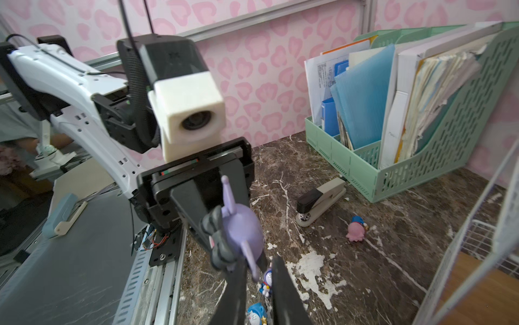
Advance the TCP 3 centimetres along its approach direction: would it remain short of the purple big-headed plastic figurine located at (x=241, y=228)?
Answer:
No
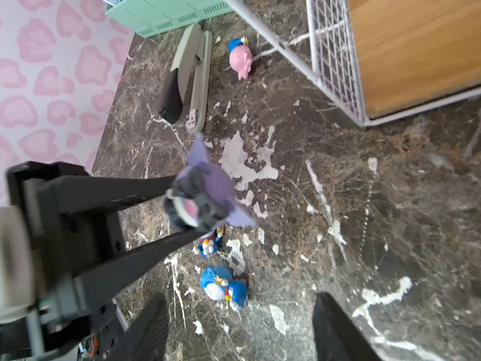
Advance the TCP 57 centimetres along its approach direction: would it remain short of the tiny pink toy?
Answer:
No
